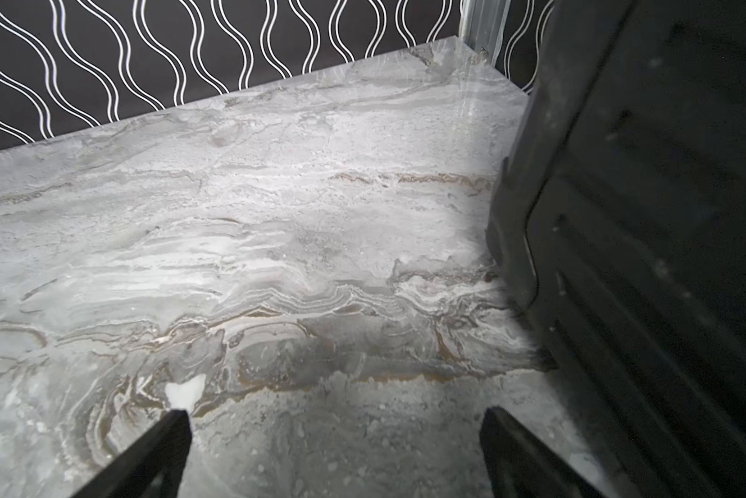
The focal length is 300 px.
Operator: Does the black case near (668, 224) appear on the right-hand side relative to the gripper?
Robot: Yes
